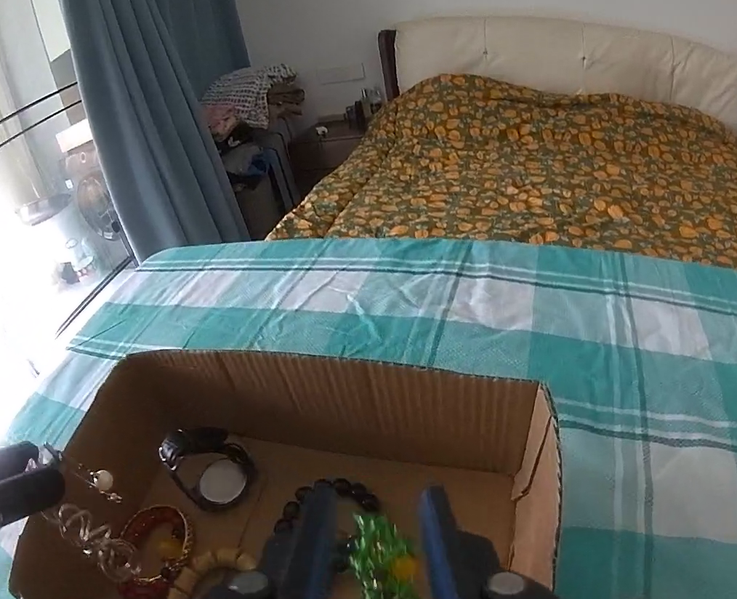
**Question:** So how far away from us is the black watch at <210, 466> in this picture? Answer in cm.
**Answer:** 29.7 centimetres

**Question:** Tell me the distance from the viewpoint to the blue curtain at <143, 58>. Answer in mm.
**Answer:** 1380 millimetres

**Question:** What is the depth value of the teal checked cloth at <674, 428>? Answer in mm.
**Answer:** 264 millimetres

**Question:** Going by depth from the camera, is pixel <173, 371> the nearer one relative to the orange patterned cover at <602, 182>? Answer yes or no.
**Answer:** yes

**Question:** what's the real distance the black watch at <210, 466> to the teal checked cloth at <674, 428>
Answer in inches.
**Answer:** 13.7 inches

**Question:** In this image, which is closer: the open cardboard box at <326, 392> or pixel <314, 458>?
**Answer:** the open cardboard box at <326, 392>

